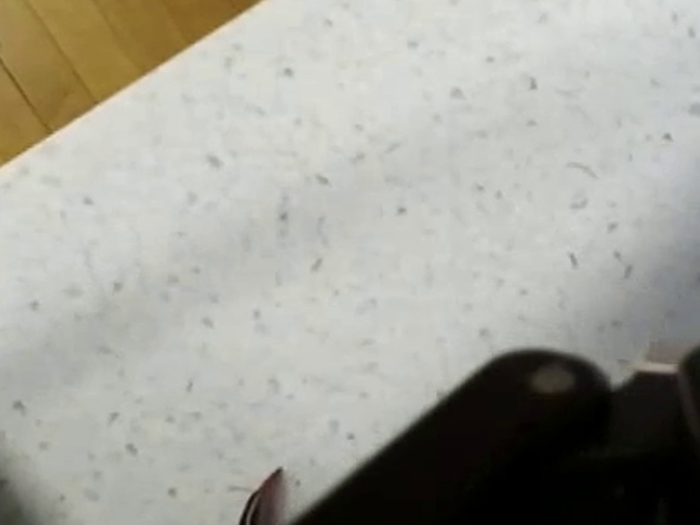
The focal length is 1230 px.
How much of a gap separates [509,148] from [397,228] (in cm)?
3.1

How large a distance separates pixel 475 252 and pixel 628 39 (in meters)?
0.056

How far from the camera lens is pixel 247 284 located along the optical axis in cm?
28.0

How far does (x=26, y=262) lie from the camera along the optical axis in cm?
29.4

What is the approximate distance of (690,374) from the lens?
11.9cm

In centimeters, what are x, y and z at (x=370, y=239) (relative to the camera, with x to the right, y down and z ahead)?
(0.5, -0.5, 26.8)

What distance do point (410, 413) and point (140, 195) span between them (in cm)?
7.6

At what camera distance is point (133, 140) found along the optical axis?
277 mm

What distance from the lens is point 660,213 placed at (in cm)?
24.8

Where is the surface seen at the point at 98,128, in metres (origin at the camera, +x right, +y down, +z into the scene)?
(-0.053, -0.029, 0.279)

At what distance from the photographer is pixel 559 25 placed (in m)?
0.242

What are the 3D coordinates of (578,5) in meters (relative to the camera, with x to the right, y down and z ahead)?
(0.045, -0.052, 0.240)

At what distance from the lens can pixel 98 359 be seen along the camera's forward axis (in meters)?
0.296

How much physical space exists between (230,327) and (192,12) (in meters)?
0.940

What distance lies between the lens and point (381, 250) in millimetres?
269

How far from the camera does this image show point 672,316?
0.254 m

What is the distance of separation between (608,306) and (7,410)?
143 millimetres

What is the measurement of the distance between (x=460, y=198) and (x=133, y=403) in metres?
0.092
